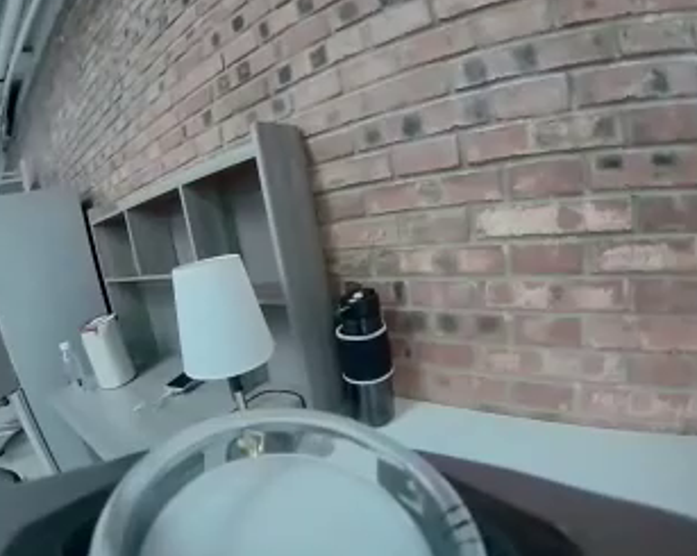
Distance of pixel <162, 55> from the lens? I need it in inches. I'd say 32.6in.
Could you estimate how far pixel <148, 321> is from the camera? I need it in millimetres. 1191mm.
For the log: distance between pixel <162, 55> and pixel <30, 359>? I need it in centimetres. 133.7cm
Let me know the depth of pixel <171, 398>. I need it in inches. Looks like 32.3in.
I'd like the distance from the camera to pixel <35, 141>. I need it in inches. That's 70.7in.
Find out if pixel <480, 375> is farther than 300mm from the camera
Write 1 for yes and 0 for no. 1
